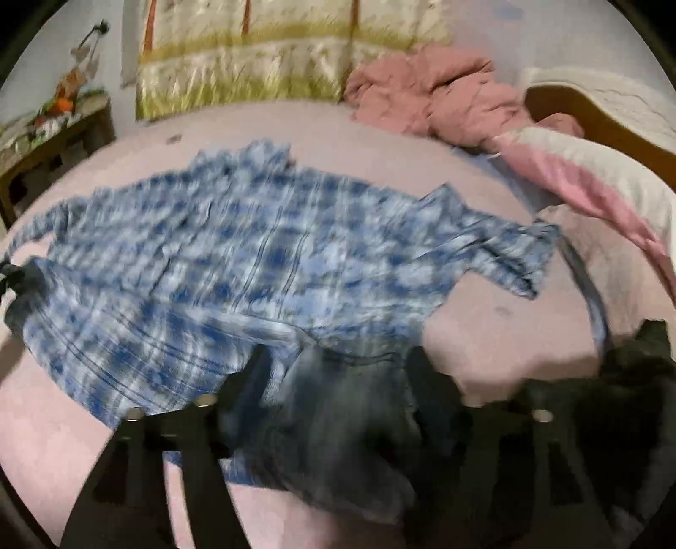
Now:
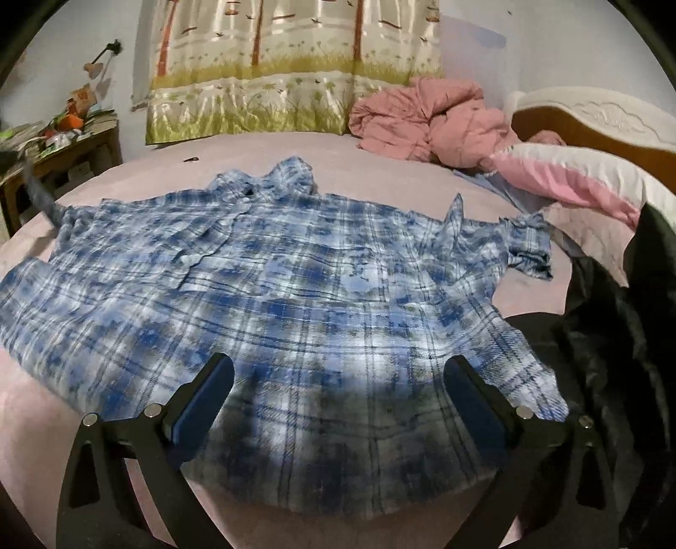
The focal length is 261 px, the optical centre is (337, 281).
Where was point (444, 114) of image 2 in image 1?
[447, 86]
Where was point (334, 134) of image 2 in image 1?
[327, 103]
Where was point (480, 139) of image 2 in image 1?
[485, 117]
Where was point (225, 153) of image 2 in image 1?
[209, 129]
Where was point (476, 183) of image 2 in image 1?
[476, 166]
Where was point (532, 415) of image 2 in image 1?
on the gripper
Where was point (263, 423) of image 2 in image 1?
hidden
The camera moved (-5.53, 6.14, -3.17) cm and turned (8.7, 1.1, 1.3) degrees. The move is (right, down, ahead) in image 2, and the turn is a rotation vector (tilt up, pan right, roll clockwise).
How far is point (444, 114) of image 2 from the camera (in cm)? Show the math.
In image 1: (447, 86)
Lens distortion: too large to triangulate
Depth by eye ≈ 75.2 cm
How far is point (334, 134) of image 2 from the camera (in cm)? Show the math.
In image 1: (327, 103)
Lens distortion: too large to triangulate
Depth by eye ≈ 109.2 cm
